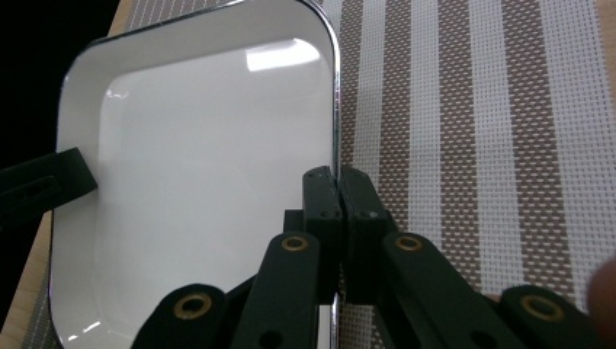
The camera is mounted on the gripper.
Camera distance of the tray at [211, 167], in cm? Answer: approximately 14.8 cm
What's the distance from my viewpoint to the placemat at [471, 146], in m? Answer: approximately 0.110 m
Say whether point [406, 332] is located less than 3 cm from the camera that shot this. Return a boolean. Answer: false
